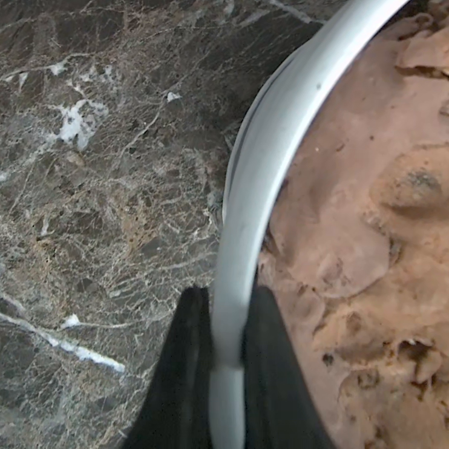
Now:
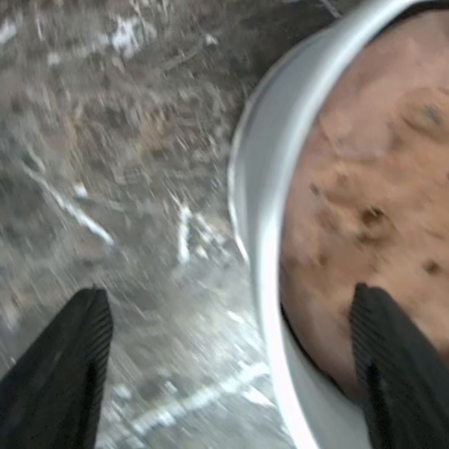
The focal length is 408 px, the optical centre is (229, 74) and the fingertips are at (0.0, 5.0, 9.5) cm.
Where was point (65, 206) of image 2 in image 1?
[58, 344]
